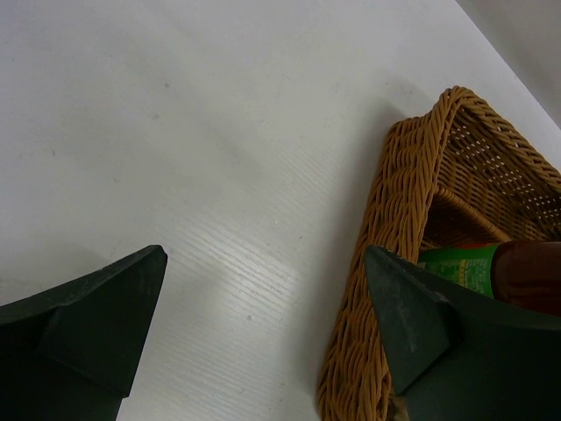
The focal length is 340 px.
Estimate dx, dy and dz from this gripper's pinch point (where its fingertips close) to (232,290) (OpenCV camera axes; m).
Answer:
(-0.022, 0.033, 0.076)

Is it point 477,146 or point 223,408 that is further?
point 477,146

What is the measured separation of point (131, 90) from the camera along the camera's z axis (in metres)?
0.21

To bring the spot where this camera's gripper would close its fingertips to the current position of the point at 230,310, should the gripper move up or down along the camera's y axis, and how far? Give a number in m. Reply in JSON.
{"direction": "down", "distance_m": 0.045}

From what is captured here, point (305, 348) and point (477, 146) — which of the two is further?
point (477, 146)

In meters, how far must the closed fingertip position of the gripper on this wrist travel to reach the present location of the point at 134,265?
0.05

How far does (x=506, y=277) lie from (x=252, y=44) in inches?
9.34

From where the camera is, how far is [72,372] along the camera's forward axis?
0.08m

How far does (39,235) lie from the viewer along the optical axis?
0.18 meters

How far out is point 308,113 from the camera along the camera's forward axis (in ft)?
0.91

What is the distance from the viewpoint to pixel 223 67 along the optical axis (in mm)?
248

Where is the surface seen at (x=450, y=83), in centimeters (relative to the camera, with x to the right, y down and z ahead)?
(19.5, -14.6, 37.5)

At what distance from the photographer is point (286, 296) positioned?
242 millimetres

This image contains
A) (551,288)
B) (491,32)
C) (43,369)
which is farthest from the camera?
(491,32)

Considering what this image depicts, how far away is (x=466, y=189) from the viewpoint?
0.34 metres

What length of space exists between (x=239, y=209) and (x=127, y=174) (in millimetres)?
74

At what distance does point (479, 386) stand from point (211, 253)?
0.18m

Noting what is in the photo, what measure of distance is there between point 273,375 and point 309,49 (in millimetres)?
258

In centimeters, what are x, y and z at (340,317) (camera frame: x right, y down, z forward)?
(4.9, 7.5, 25.1)

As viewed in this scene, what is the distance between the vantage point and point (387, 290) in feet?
0.39

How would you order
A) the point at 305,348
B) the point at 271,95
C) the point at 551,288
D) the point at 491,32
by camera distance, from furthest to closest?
the point at 491,32 → the point at 271,95 → the point at 305,348 → the point at 551,288

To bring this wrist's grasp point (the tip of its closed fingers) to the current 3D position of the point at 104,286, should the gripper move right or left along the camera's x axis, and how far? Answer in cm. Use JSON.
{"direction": "left", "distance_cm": 4.5}

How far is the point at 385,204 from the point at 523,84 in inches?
13.89

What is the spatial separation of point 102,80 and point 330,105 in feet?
0.57

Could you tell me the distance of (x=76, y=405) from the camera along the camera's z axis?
0.09 m

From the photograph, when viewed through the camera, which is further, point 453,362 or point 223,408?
point 223,408

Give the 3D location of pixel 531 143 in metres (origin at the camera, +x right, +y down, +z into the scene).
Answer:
(0.334, -0.093, 0.438)
